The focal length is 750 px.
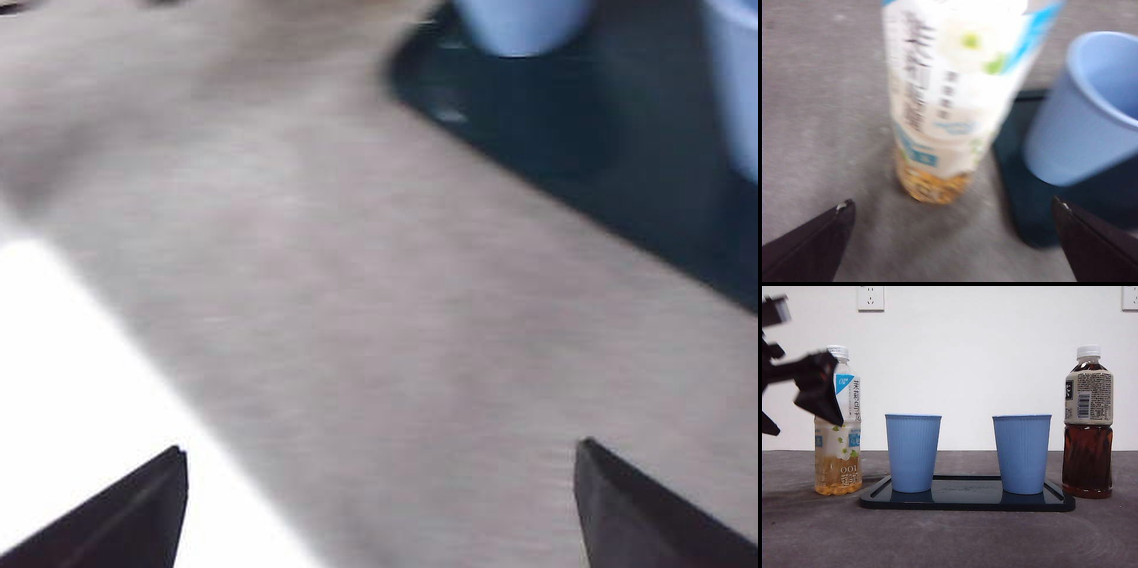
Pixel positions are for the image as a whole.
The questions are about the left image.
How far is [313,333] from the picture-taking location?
0.38 m

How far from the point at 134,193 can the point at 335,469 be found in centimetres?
23.7

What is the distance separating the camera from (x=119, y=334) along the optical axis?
1.413ft

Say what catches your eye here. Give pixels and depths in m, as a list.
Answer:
- tray [617, 138]: 0.365 m

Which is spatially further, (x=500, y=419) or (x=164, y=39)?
(x=164, y=39)

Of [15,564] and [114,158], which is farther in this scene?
[114,158]

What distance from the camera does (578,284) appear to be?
34.3 centimetres

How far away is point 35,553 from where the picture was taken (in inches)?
3.43

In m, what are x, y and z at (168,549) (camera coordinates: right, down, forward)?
(-0.031, 0.039, 0.112)

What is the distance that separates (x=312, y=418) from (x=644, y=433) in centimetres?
15.1

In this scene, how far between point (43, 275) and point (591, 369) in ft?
1.12

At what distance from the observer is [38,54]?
58.8 cm

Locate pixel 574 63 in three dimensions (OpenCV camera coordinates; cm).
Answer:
(10.2, -11.5, 39.4)

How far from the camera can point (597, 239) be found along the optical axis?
1.147 ft

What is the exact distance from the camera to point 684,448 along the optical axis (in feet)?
0.97

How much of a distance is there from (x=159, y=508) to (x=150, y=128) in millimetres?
432

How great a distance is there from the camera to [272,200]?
433 mm
